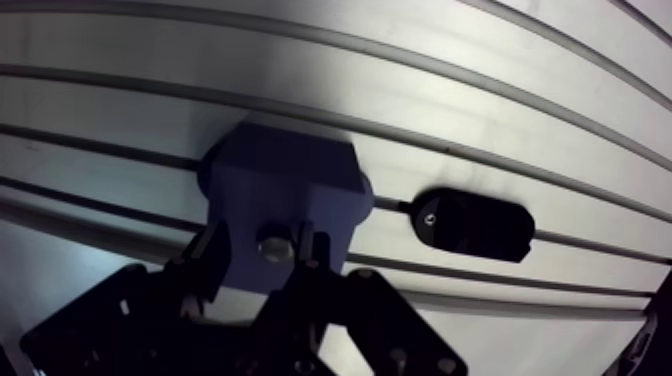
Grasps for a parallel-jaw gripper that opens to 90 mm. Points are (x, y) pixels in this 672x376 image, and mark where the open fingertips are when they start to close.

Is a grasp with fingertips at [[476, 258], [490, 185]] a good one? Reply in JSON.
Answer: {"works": true}

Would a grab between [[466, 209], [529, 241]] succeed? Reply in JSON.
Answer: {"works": false, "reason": "slips"}

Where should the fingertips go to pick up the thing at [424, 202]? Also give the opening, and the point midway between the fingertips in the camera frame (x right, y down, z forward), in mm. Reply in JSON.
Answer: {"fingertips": [[475, 259], [487, 184]], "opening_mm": 64, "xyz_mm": [110, 19, 267]}

